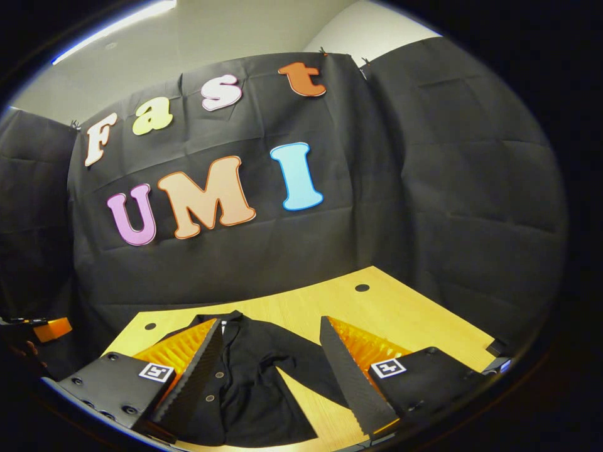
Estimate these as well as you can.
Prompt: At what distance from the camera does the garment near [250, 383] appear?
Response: 12.1in.

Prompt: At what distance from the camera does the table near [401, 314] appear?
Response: 19.6in.

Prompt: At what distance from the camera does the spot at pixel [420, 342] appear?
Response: 14.3in.

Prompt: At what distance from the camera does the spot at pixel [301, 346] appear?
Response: 17.6in.

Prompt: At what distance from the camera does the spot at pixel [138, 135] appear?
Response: 26.9in.

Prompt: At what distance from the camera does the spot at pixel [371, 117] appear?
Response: 33.1in.

